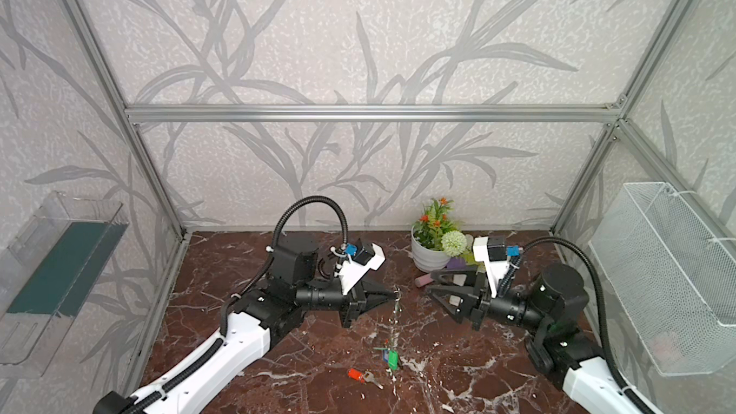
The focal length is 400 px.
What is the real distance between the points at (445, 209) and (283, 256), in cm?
57.8
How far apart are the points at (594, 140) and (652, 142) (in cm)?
16.7
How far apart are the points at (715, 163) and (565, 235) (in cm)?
52.3
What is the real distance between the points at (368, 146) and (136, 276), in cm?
70.9
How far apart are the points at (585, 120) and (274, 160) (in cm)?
80.7
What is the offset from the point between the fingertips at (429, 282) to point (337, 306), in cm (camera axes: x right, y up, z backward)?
-15.6, -3.9, 1.7
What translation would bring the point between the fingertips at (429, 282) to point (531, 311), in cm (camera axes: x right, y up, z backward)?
14.8, -4.3, 6.3
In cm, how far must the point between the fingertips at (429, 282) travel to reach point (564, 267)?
20.7
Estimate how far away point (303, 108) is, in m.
0.978
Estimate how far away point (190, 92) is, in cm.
95.1
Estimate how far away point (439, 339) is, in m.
0.998
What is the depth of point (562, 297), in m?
0.549
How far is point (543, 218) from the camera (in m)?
1.271
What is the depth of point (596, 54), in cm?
88.9
